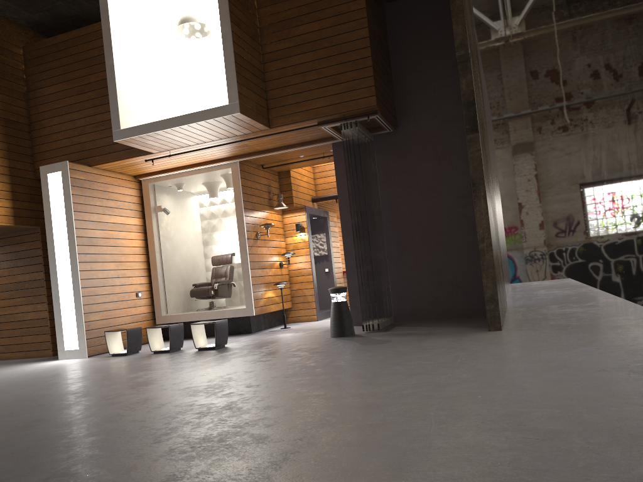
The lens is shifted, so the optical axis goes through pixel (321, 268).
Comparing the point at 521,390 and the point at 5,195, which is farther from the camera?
the point at 5,195

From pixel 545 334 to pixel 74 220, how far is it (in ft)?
22.9

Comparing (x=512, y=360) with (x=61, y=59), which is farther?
(x=61, y=59)

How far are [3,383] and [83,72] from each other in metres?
5.23

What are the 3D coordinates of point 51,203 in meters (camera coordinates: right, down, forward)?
(-4.27, -1.03, 8.78)

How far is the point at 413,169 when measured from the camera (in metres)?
8.76

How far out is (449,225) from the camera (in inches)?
338

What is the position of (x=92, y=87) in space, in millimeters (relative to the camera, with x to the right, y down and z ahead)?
(-3735, -2959, 9075)

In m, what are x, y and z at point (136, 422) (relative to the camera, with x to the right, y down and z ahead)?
(-1.23, 1.03, 3.71)

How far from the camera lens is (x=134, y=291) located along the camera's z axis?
981 cm

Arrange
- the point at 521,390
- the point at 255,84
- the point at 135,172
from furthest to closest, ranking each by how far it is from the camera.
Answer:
the point at 135,172 → the point at 255,84 → the point at 521,390

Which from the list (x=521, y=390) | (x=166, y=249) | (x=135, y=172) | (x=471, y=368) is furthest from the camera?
(x=166, y=249)

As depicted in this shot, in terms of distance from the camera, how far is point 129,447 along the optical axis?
10.2 feet

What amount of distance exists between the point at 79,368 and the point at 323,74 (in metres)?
5.14

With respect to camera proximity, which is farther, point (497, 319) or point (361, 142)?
point (361, 142)

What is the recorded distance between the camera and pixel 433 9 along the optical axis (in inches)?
339

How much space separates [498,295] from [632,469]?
4.77 metres

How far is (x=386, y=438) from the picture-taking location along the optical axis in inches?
108

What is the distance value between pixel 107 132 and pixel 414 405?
7.56 m

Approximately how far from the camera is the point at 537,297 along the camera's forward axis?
1112cm

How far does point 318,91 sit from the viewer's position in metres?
7.78

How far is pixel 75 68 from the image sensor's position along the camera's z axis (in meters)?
9.18

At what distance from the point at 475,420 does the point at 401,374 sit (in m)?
1.52
